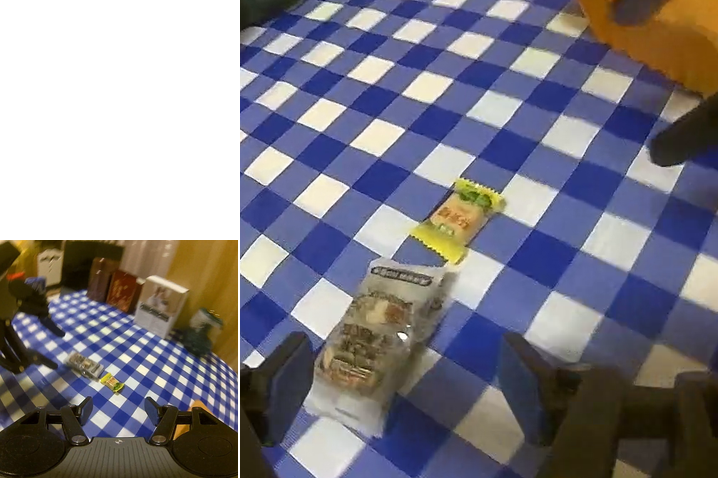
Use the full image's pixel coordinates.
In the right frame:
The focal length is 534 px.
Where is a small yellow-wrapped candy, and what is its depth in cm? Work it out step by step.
Location: (460, 223)
Edges: (440, 204), (477, 233)
Size in the image = sqrt((477 - 440)^2 + (233 - 204)^2) = 47 px
Real size ≈ 2.5 cm
Depth = focal length * real size / size in the image = 534 * 2.5 / 47 = 28.4 cm
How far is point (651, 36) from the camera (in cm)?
29.0
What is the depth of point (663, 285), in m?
0.23
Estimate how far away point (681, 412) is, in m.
0.08
